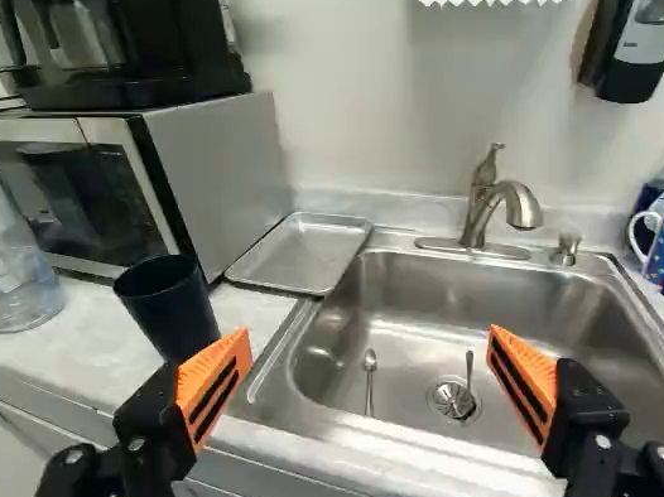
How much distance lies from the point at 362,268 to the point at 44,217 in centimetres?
61.9

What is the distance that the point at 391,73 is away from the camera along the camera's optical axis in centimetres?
66.7

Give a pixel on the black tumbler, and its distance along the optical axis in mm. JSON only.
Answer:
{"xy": [168, 309], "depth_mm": 365}

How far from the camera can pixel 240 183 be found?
2.137 ft

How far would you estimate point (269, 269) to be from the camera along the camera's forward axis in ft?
2.200

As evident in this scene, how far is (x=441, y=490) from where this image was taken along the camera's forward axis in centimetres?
29.0

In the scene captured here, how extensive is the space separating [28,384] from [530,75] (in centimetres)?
104.5

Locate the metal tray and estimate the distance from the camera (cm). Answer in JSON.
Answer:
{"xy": [303, 254], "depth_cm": 71.8}

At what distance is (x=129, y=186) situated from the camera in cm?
48.3

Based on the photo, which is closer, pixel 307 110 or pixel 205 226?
pixel 205 226

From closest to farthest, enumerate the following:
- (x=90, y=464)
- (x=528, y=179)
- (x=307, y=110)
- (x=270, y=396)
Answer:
(x=90, y=464), (x=270, y=396), (x=528, y=179), (x=307, y=110)

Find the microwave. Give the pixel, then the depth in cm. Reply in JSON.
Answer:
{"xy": [210, 165], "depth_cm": 56.7}

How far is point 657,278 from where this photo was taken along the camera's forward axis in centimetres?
50.9

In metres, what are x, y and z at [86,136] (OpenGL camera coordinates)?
(-0.338, 0.153, -0.462)

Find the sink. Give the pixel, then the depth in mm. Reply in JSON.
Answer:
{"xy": [506, 284], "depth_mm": 633}

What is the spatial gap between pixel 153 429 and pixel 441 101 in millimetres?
737

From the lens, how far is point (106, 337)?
0.540 m

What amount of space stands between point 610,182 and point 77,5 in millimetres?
1040

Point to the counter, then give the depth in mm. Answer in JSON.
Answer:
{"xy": [83, 353], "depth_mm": 514}

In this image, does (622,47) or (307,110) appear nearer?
(622,47)

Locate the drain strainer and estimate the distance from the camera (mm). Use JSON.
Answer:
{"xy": [452, 400], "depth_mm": 589}

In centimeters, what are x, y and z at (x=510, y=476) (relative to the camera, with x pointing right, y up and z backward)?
(19.3, -24.7, -28.8)

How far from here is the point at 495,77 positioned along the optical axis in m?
0.600
